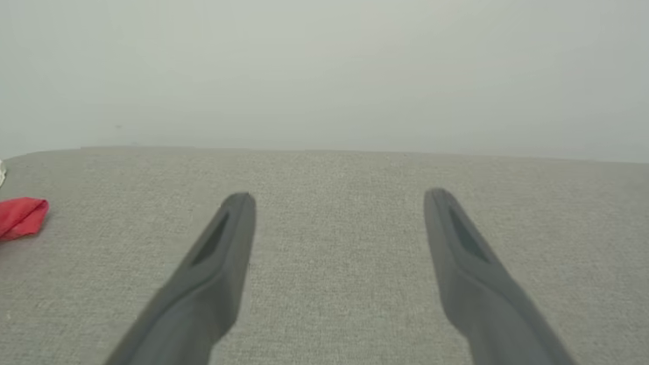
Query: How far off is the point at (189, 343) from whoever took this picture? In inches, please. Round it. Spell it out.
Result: three inches
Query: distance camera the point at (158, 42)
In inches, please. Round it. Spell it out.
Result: twenty-five inches
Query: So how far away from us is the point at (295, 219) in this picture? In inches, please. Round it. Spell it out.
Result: fourteen inches
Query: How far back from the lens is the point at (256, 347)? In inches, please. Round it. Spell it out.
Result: ten inches
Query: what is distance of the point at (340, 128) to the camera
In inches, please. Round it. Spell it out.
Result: twenty-seven inches
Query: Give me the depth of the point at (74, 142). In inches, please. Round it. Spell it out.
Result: twenty-nine inches
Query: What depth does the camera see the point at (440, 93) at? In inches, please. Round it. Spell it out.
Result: twenty-five inches
